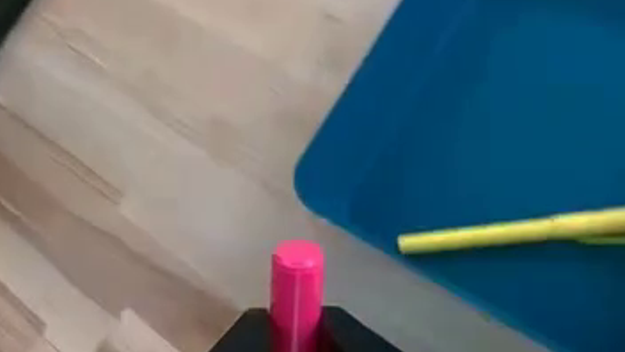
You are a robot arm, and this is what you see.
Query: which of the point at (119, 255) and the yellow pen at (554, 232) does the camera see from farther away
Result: The point at (119, 255) is farther.
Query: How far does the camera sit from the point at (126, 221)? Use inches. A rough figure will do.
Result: The depth is 14 in.
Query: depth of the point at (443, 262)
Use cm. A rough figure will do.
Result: I'd say 31 cm.
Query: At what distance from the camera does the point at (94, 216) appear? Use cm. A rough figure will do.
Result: Roughly 37 cm.
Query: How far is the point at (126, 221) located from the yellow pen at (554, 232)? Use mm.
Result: Around 246 mm, point to point.
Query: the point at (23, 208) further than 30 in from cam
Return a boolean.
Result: false
